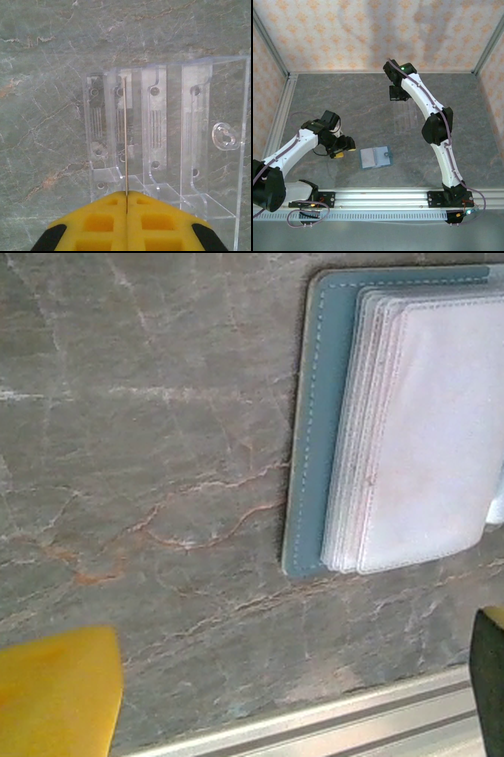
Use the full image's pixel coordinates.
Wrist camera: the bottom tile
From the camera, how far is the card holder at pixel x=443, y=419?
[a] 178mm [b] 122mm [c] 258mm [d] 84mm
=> a
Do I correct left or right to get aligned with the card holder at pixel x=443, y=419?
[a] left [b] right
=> b
